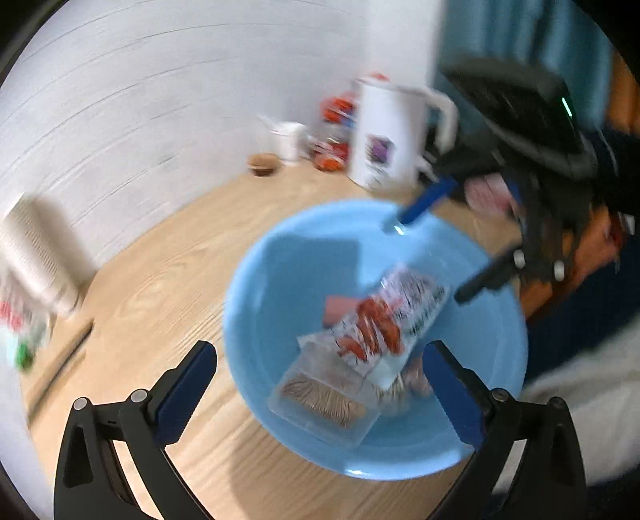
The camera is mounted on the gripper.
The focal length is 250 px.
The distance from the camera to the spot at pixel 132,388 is 7.1 inches.
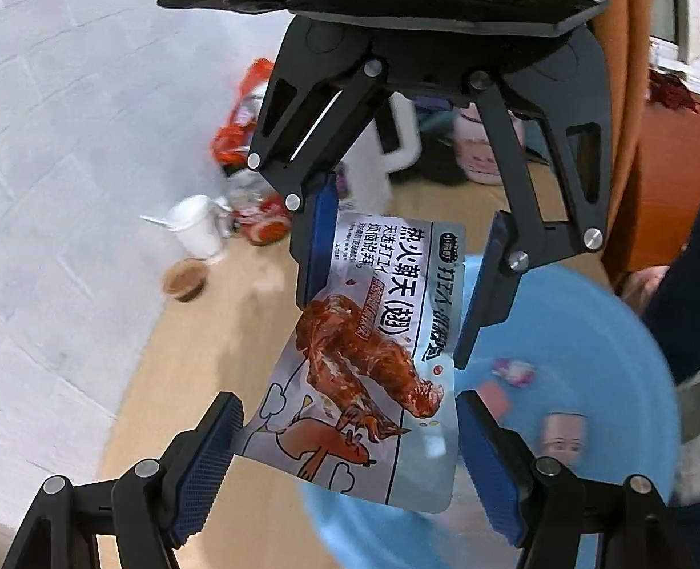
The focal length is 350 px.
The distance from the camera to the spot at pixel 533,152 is 19.3 inches.
